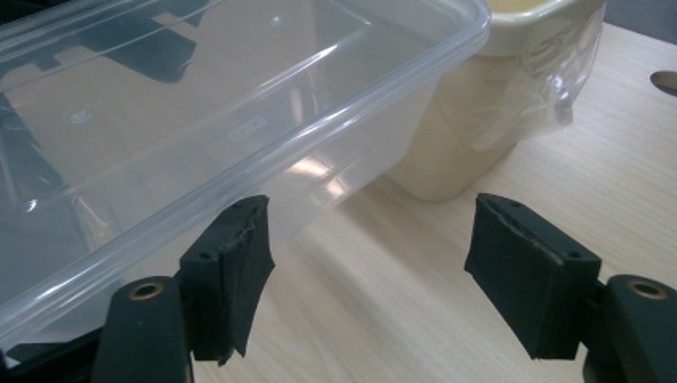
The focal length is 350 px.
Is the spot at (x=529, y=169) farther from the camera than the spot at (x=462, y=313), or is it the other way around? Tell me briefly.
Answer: The spot at (x=529, y=169), by depth.
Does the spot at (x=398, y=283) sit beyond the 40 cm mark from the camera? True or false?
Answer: False.
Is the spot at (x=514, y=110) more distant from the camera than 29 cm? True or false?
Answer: False.
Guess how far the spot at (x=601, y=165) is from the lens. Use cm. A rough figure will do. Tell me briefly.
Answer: Around 30 cm.
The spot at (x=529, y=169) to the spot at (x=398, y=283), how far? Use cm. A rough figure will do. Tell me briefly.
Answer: ~16 cm
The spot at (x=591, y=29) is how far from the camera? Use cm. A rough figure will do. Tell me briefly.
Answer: Roughly 21 cm.
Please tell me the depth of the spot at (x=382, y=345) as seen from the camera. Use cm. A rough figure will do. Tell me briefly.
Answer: Roughly 21 cm from the viewpoint.
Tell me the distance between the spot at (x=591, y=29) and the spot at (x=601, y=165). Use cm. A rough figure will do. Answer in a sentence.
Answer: The distance is about 13 cm.
